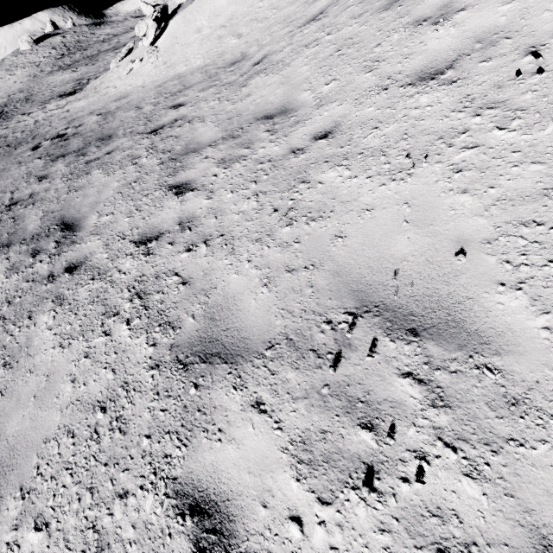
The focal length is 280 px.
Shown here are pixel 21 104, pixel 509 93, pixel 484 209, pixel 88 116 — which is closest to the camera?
pixel 484 209

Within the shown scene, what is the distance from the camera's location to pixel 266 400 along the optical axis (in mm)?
2092

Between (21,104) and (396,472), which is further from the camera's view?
(21,104)

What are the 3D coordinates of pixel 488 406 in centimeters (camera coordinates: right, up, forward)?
(127, -78, 166)

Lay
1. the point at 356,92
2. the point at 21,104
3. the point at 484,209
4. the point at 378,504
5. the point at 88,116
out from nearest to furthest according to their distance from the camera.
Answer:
1. the point at 378,504
2. the point at 484,209
3. the point at 356,92
4. the point at 88,116
5. the point at 21,104

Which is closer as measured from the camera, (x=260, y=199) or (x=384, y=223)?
(x=384, y=223)

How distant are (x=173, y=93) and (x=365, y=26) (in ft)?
18.8

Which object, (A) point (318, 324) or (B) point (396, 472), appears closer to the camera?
(B) point (396, 472)

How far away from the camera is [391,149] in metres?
2.99

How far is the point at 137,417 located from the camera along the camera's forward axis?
2.38 m

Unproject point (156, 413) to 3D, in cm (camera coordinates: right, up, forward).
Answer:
(-101, -116, 234)

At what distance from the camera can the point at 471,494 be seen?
1.50 metres

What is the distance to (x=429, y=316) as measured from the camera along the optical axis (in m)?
1.98

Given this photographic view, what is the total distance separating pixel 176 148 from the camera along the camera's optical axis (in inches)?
214

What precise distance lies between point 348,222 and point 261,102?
3730mm

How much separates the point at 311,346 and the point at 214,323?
99 cm

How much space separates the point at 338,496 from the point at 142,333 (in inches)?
91.0

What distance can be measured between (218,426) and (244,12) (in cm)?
1126

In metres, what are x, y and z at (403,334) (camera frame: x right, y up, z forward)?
(0.92, -0.42, 2.00)

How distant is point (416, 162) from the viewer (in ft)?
9.00

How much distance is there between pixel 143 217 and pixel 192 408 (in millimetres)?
3183

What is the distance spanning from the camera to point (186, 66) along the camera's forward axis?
9227 mm

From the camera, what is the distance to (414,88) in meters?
3.33
